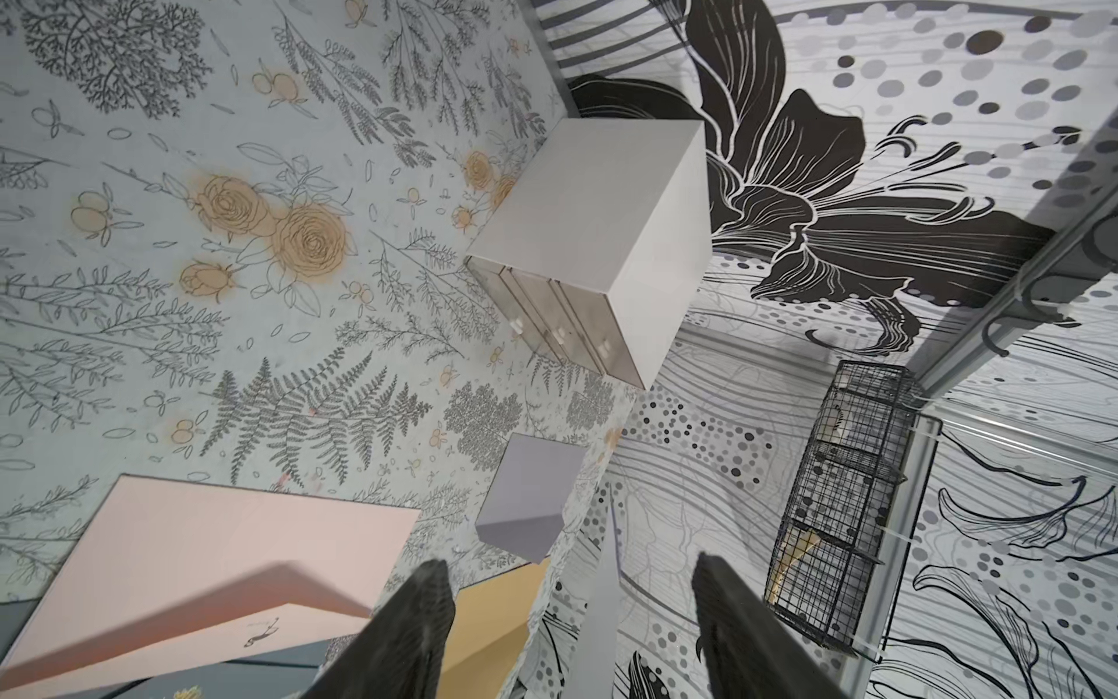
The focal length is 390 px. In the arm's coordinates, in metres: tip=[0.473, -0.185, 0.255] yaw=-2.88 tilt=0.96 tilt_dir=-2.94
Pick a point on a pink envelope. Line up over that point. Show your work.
Pink envelope: pixel (204, 574)
Going straight down, the gripper lands at: (205, 319)
Gap right in the image ≈ -0.055 m
Gap up in the image ≈ -0.145 m
Image right, in the arm's axes = (cos(yaw), sin(yaw)) = (cos(-2.88), sin(-2.88)) = (-0.966, -0.259)
Image up, in the arm's axes = (-sin(yaw), cos(yaw)) = (0.259, -0.966)
Move = gap right * image right + gap up * image up = -0.055 * (-0.966, -0.259) + (-0.145) * (0.259, -0.966) = (0.016, 0.154) m
New position = tip + move = (0.473, -0.185) + (0.016, 0.154) = (0.489, -0.031) m
Length of the move = sqrt(0.016^2 + 0.154^2) = 0.155 m
Lined up before the move (within 0.02 m)? 0.155 >= 0.02, so no
